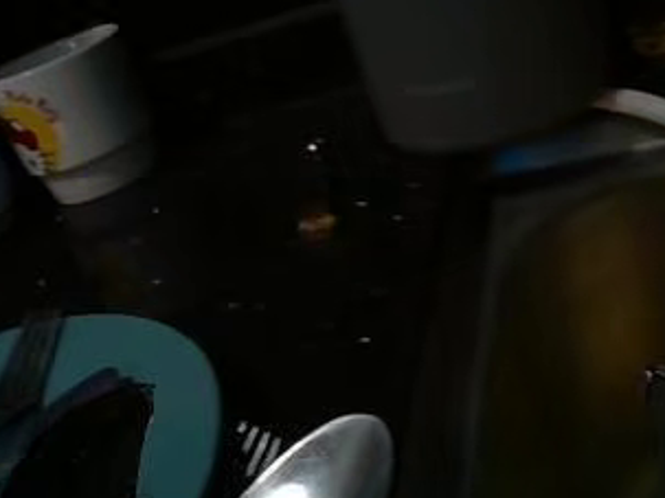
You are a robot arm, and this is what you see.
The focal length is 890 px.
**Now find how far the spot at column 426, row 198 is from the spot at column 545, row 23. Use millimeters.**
I get 86 millimeters.

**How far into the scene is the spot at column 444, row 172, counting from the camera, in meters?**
Estimated at 0.387 meters.

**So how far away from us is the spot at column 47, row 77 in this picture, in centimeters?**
Depth: 47.7 centimeters.

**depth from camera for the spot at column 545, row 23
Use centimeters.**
Looks like 36.5 centimeters.

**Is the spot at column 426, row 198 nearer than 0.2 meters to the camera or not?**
No

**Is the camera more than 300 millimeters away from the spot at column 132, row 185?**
Yes

